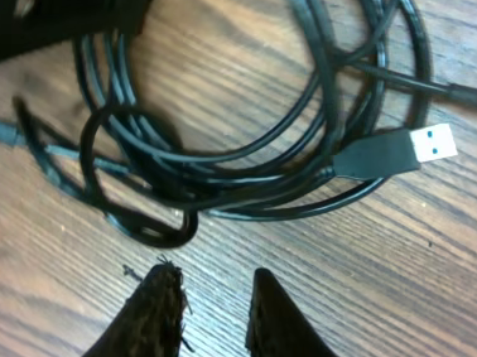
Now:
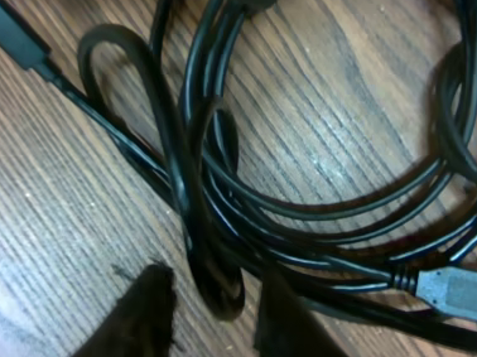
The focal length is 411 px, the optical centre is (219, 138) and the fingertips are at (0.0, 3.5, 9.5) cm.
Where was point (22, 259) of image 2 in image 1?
[79, 273]
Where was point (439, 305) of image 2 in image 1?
[358, 177]
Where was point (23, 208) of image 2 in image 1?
[65, 239]
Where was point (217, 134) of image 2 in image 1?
[153, 127]
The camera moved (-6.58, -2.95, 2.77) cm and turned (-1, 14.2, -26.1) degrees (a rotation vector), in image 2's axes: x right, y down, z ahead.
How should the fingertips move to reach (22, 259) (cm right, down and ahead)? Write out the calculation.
In image 1: (79, 273)
Lens distortion: small
Without the rotation = (79, 273) rotated by (1, -14.2, 26.1) degrees = (-97, 174)
Disparity in x = -97 - 22 = -119 px
Pixels from centre = -97 - 219 = -316 px
Depth = (focal length * move right - pixels from centre * move ahead) / disparity = (411 * (-6.58) - (-316) * 2.77) / (-119) = (-2704.38 - (-875.32)) / (-119) = -1829.06 / (-119) = 15.4 cm
Right of the camera = (x - centre x) * depth / focal length = (22 - 219) * 15.4 / 411 = -7.4 cm
Down from the camera = (y - centre y) * depth / focal length = (259 - 138) * 15.4 / 411 = 4.5 cm
Offset = (right, down, depth) - fingertips = (-7.4, 4.5, 15.4) - (0.0, 3.5, 9.5) = (-7.4, 1.0, 5.9) cm
Would the fingertips close on that exact spot? no
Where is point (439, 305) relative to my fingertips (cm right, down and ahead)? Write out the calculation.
In image 1: (358, 177)
Lens distortion: small
Without the rotation = (358, 177) rotated by (1, -14.2, 26.1) degrees = (227, 201)
Disparity in x = 227 - 439 = -212 px
Pixels from centre = 227 - 219 = 8 px
Depth = (focal length * move right - pixels from centre * move ahead) / disparity = (411 * (-6.58) - 8 * 2.77) / (-212) = (-2704.38 - 22.16) / (-212) = -2726.54 / (-212) = 12.9 cm
Right of the camera = (x - centre x) * depth / focal length = (439 - 219) * 12.9 / 411 = 6.9 cm
Down from the camera = (y - centre y) * depth / focal length = (305 - 138) * 12.9 / 411 = 5.2 cm
Offset = (right, down, depth) - fingertips = (6.9, 5.2, 12.9) - (0.0, 3.5, 9.5) = (6.9, 1.7, 3.4) cm
Would the fingertips close on that exact spot? no
